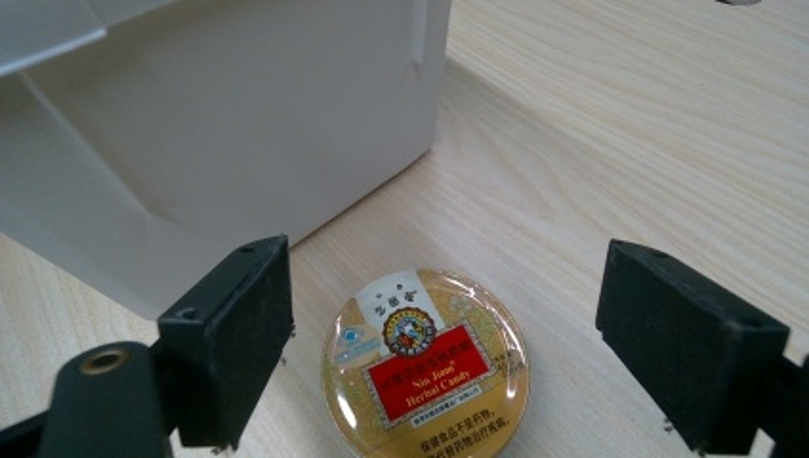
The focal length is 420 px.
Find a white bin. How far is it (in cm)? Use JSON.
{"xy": [208, 119], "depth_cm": 11.5}
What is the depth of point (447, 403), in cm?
13.1
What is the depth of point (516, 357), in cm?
13.9
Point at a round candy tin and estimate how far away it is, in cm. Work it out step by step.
Location: (426, 361)
Edges: (323, 363), (527, 363)
Size in the image = 527 − 323 = 204 px
Real size ≈ 6.8 cm
Distance = focal length × real size / size in the image = 420 × 6.8 / 204 = 14.0 cm
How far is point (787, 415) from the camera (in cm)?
6.1
